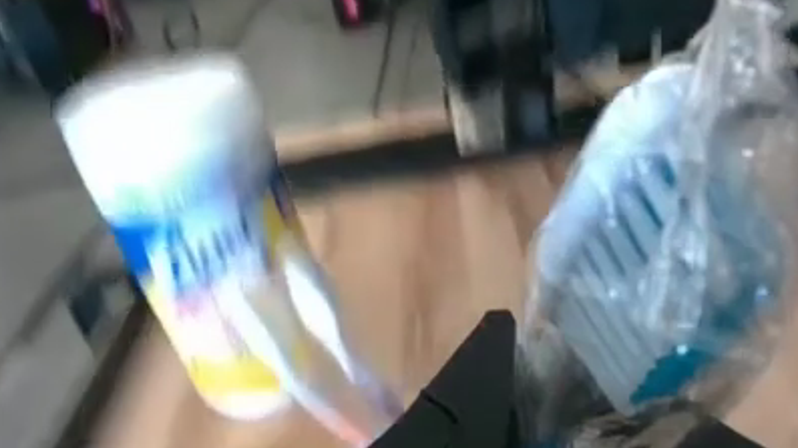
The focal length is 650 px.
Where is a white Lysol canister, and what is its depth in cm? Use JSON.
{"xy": [161, 125], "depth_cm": 33.2}
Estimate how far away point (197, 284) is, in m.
0.39
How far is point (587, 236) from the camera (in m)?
0.09
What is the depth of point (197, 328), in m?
0.41
